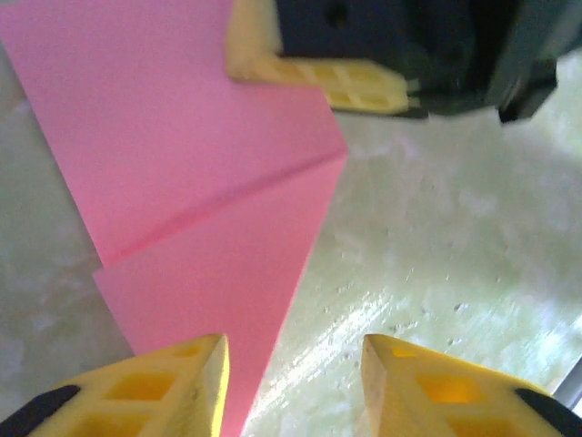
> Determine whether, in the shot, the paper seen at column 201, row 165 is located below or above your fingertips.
above
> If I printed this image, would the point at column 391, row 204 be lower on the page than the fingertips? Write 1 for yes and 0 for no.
0
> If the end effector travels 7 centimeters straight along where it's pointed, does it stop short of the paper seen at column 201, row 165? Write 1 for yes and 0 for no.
0
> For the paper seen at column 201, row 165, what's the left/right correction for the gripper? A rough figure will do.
left: 4 centimeters
